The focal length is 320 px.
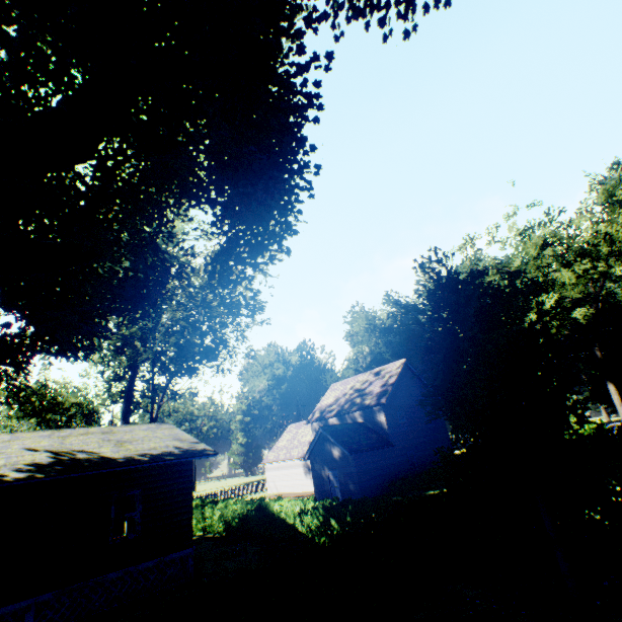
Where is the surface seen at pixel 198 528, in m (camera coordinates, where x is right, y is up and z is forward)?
(-7.73, -14.92, 22.25)

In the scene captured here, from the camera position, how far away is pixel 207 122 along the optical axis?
13.6m

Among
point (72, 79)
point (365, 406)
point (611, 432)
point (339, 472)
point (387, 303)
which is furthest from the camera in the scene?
point (387, 303)

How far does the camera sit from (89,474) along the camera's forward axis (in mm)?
12097

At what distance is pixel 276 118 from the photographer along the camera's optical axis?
11350mm

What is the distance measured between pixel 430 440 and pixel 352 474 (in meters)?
11.5

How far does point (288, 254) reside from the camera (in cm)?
1354

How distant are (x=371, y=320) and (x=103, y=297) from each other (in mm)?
59893

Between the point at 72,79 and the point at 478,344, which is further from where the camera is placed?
the point at 72,79

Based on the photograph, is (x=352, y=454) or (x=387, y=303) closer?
(x=352, y=454)

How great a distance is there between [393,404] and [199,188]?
84.2 ft

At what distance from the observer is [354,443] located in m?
26.2

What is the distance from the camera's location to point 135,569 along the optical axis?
11921 mm

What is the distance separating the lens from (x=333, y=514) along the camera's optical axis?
1364 cm

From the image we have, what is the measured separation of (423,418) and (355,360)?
119 feet

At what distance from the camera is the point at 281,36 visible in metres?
10.6

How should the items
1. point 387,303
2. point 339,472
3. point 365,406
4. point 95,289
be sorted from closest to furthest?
point 95,289 → point 339,472 → point 365,406 → point 387,303

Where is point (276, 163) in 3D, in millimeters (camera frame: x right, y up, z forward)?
(-1228, 5214, 11456)

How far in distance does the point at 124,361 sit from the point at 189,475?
12.2m

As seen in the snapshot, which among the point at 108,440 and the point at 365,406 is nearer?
the point at 108,440

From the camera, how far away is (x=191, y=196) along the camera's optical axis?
40.7ft

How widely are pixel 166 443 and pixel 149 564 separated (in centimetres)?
447

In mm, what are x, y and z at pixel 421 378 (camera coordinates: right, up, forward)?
(11995, -7279, 35055)
